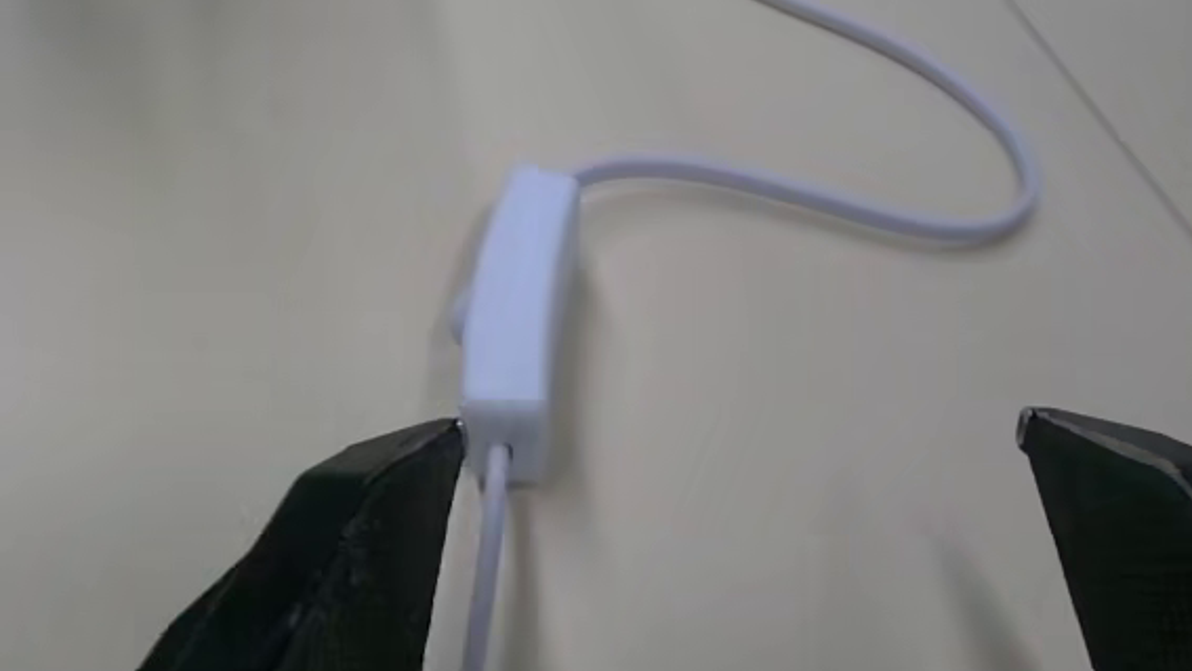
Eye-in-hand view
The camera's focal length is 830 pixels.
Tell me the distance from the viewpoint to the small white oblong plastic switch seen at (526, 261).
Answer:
15.6 centimetres
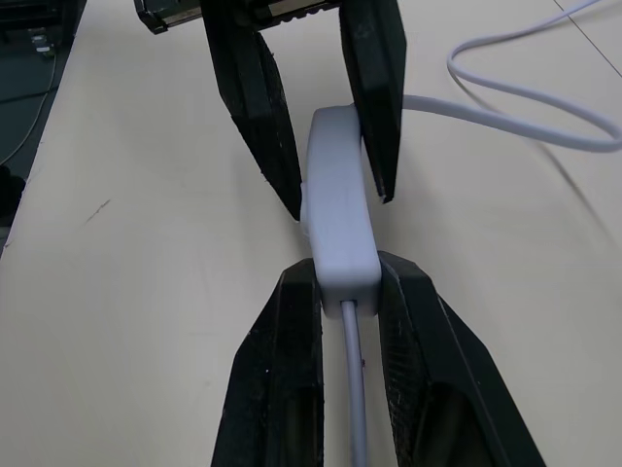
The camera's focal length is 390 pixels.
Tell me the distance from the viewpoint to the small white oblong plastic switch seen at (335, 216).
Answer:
9.1 centimetres
